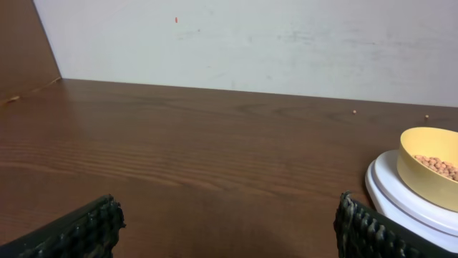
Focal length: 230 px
<question>How far away along the pointing direction is the bowl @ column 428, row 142 from the gripper fingertips?</question>
<answer>Roughly 204 millimetres.</answer>
<question>How do I get my jaws over to the white scale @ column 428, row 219? Need all three directions.</question>
<answer>218 millimetres to the right, 127 millimetres down and 113 millimetres forward from the fingertips.</answer>
<question>how far is the bowl off the gripper centerline, left or right?</question>
<answer>Probably 270 millimetres to the right.</answer>
